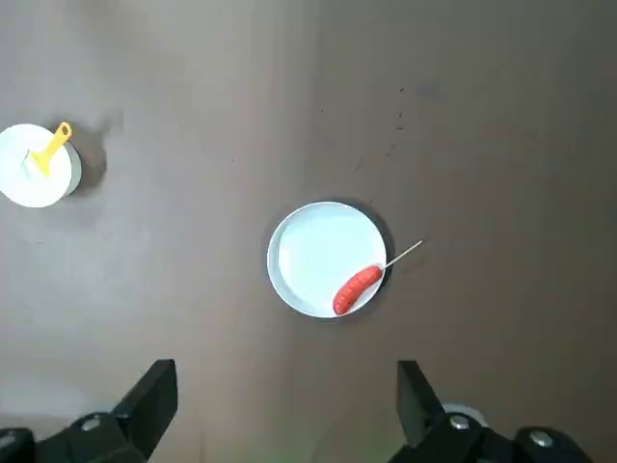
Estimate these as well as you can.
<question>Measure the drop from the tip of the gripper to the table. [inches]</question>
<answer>The drop is 17.2 inches.</answer>
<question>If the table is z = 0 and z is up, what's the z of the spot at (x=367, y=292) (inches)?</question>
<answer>Its height is 0.7 inches.</answer>
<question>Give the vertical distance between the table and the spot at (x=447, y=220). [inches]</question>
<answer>It's 0.0 inches up.</answer>
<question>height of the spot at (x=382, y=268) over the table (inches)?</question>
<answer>Its height is 0.8 inches.</answer>
